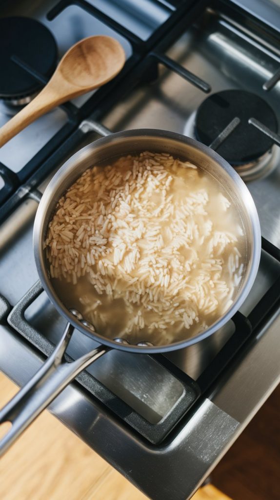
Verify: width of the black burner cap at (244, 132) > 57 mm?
yes
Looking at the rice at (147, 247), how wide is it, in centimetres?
16.2 cm
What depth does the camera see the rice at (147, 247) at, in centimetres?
65.9 cm
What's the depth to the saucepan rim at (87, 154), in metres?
0.660 m
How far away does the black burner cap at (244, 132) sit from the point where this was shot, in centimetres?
72.0 cm
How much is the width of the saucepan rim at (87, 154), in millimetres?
177 mm
